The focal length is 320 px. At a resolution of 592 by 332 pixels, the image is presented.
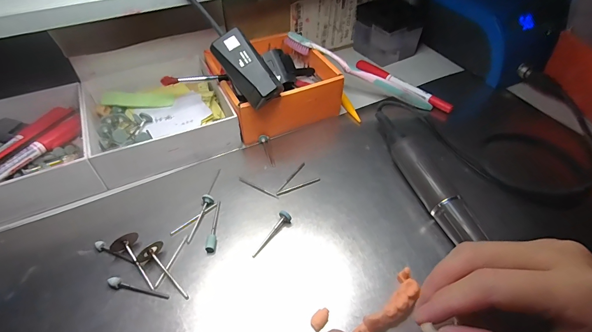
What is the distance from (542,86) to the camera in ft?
1.28

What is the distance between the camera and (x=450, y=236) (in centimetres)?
24.7

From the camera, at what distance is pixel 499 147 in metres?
0.32

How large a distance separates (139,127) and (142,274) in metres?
0.15

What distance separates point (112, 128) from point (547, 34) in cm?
51.7

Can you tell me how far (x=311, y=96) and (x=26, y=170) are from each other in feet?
0.91

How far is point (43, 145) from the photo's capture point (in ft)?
0.98

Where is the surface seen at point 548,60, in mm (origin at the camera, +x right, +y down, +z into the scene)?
(315, -131, 397)

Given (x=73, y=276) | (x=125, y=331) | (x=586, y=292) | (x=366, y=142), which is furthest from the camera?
(x=366, y=142)

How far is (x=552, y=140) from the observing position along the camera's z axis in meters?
0.34

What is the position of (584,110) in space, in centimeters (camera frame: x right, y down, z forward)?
(33.0, -6.3, 36.4)

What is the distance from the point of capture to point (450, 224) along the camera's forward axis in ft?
0.81

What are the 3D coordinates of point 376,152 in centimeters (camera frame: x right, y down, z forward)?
(8.1, -1.4, 32.1)

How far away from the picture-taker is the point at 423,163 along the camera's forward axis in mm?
280

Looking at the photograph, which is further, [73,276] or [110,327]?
[73,276]

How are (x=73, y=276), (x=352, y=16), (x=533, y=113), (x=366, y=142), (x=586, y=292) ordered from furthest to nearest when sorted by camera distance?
(x=352, y=16)
(x=533, y=113)
(x=366, y=142)
(x=73, y=276)
(x=586, y=292)

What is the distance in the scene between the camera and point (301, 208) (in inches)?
10.89

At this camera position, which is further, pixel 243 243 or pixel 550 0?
pixel 550 0

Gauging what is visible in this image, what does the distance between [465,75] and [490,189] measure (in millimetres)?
202

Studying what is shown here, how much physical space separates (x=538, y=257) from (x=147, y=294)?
0.24 metres

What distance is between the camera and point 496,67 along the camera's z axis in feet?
1.30

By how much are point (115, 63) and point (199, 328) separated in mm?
301
